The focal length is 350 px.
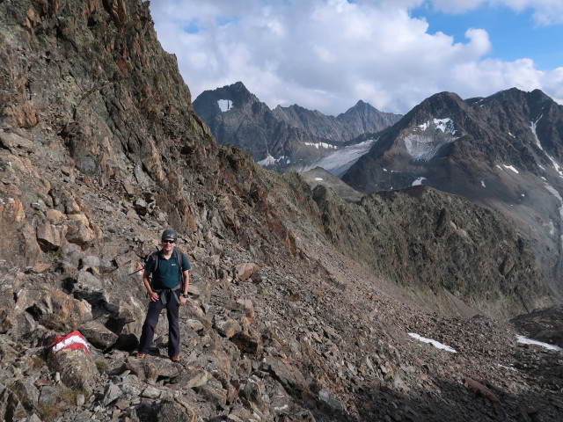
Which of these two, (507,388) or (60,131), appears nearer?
(60,131)

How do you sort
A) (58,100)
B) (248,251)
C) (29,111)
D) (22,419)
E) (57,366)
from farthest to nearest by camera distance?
(248,251), (58,100), (29,111), (57,366), (22,419)

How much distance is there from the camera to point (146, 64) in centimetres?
2664

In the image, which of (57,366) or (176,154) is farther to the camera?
(176,154)

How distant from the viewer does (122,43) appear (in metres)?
24.2

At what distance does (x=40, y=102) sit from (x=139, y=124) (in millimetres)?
6402

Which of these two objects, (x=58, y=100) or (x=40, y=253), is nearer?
(x=40, y=253)

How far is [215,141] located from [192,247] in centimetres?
1789

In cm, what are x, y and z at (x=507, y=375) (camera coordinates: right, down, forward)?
(1427, 1043, 2186)

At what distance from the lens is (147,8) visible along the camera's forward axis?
30.2 meters

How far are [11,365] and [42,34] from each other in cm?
2006

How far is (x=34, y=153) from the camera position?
45.5 feet

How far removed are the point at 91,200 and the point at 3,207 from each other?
610cm

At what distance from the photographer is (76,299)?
791cm

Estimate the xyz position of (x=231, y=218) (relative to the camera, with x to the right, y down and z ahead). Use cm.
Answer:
(-386, 58, 2688)

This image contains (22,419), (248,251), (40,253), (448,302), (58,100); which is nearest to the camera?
(22,419)

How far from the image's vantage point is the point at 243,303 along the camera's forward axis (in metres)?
13.4

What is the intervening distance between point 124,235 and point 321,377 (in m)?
8.62

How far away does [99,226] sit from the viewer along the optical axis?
1262 cm

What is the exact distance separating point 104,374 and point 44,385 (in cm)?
98

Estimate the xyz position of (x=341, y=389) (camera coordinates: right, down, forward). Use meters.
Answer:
(2.03, 6.01, 11.66)

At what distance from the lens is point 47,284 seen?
8094 mm

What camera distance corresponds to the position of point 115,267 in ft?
33.6
